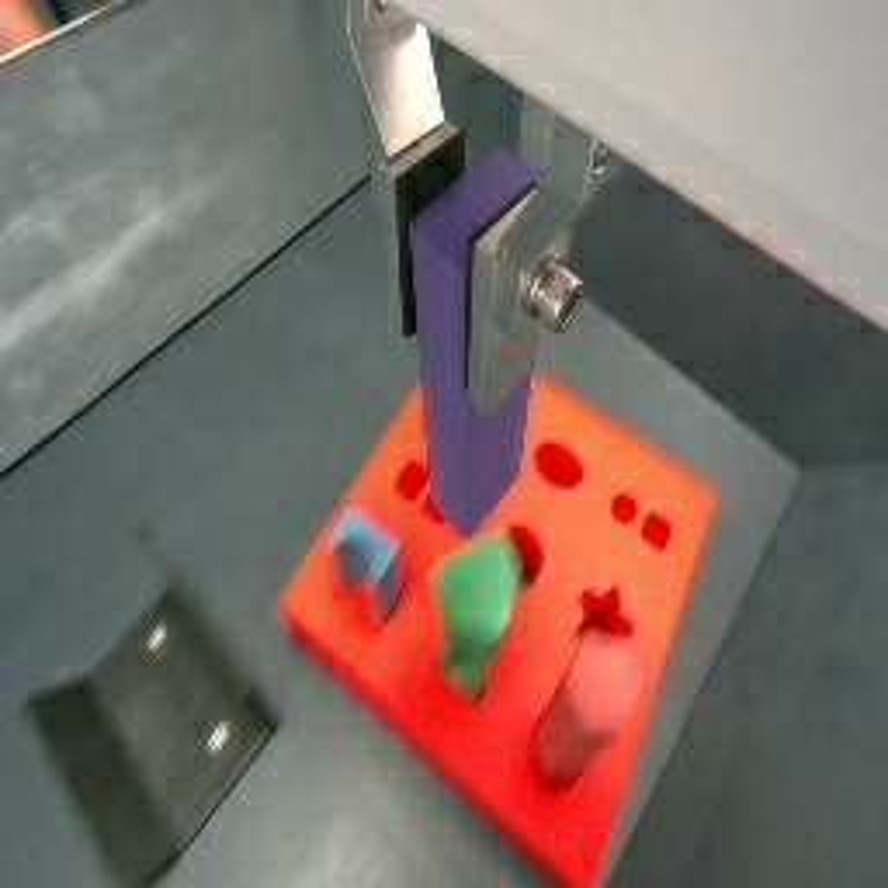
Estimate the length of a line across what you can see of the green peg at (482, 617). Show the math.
Actual span ~ 3.1 cm
Edges: (442, 617), (508, 617)
Apparent span = 508 - 442 = 66 px
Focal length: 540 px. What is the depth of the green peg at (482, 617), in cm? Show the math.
Distance = focal length * actual span / apparent span = 540 * 3.1 / 66 = 25.4 cm
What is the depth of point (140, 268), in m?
0.50
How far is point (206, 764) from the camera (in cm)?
35.9
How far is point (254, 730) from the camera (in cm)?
36.9
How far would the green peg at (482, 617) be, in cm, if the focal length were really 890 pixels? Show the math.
Distance = focal length * actual span / apparent span = 890 * 3.1 / 66 = 41.8 cm
